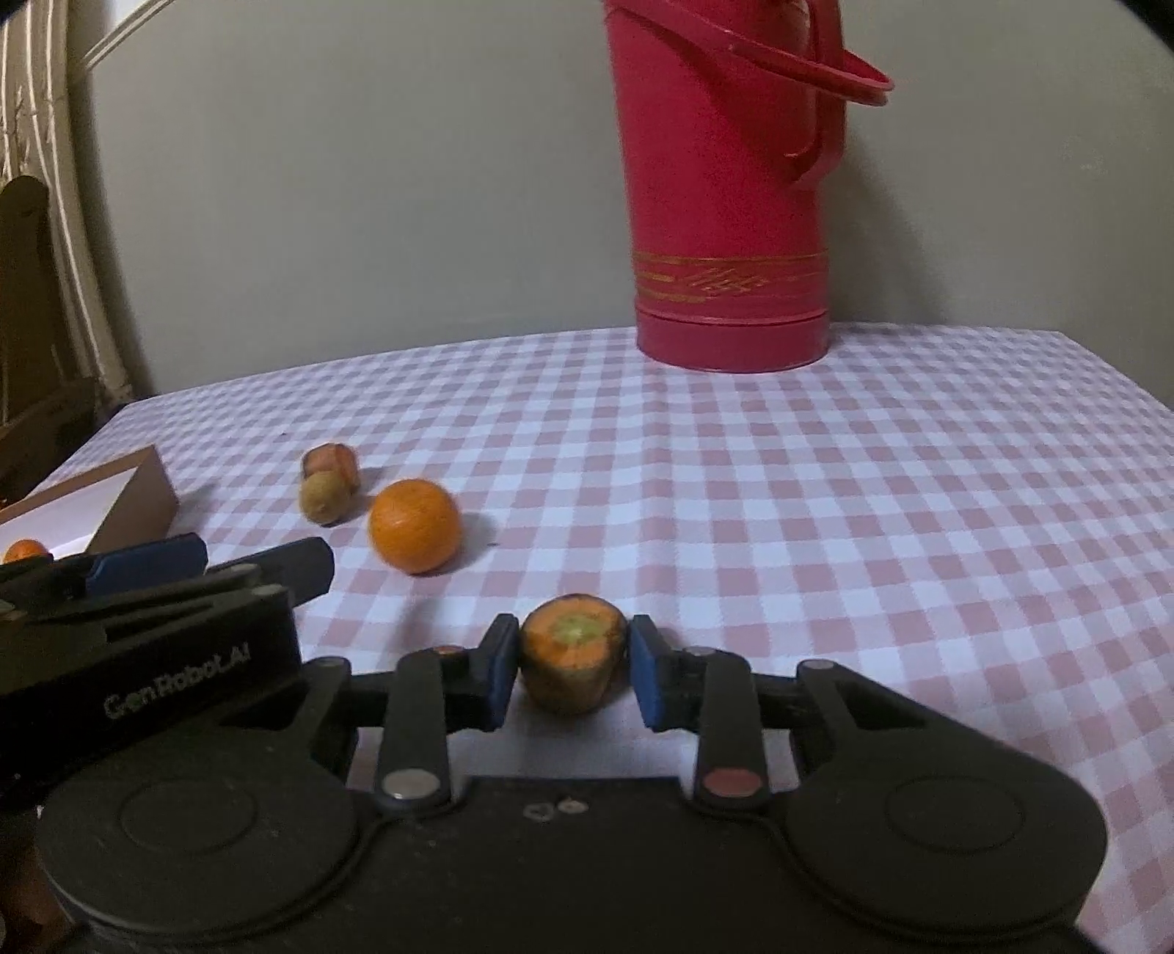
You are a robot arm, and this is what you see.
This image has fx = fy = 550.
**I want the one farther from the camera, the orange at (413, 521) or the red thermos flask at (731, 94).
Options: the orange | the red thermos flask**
the red thermos flask

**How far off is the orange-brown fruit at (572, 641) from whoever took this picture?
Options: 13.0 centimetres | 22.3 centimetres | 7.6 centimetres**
13.0 centimetres

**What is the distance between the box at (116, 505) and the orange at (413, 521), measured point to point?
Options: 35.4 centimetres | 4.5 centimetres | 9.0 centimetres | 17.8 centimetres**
17.8 centimetres

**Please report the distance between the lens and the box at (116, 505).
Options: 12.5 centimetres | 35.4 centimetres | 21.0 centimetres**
21.0 centimetres

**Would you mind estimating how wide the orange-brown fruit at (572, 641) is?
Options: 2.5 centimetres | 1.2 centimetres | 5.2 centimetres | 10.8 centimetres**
2.5 centimetres

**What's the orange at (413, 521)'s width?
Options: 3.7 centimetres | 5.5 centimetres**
3.7 centimetres

